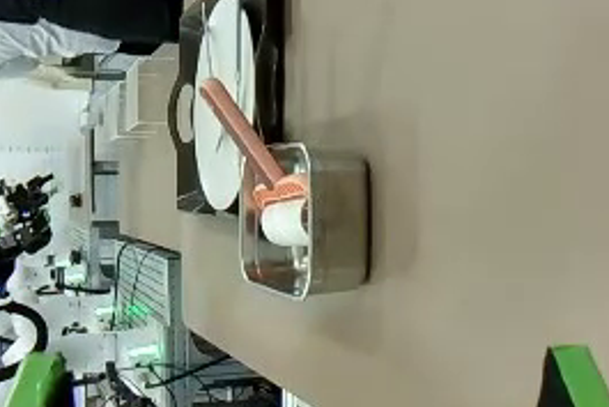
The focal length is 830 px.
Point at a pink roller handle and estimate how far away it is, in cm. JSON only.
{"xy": [212, 88], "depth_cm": 71.5}
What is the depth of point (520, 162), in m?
0.485
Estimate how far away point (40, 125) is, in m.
4.771
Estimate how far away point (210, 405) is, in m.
2.160
